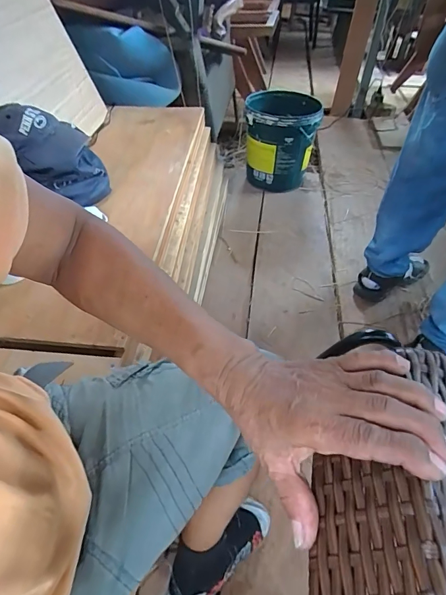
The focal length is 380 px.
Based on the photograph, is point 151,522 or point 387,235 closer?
point 151,522

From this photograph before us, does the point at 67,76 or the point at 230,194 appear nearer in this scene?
the point at 67,76

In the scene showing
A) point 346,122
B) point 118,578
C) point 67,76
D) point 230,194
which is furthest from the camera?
point 346,122

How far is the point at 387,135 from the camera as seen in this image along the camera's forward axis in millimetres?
2138

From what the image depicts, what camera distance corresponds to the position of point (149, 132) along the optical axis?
1.25 metres

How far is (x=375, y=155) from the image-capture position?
198.6cm

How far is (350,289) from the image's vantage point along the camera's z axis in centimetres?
121.8

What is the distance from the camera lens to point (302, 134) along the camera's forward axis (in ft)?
4.78

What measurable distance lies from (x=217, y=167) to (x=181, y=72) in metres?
0.42

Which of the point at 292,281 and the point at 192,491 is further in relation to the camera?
the point at 292,281

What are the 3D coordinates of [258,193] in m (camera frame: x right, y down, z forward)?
(0.154, -0.454, 1.633)

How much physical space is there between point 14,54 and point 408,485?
1298 mm

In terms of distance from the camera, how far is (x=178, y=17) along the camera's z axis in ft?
4.38

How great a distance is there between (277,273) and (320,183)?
2.213 ft

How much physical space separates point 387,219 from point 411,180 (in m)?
0.13

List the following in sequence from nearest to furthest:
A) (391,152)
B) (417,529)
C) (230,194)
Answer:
(417,529) → (230,194) → (391,152)

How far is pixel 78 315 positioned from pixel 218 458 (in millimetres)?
406

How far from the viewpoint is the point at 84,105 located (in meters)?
1.21

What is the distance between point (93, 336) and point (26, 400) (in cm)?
32.0

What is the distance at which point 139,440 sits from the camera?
0.42 meters

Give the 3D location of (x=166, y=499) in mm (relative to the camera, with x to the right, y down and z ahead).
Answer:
(-62, 218, 415)

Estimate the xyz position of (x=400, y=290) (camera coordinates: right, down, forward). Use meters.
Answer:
(0.564, -0.023, 1.200)

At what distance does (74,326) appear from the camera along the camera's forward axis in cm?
69.6
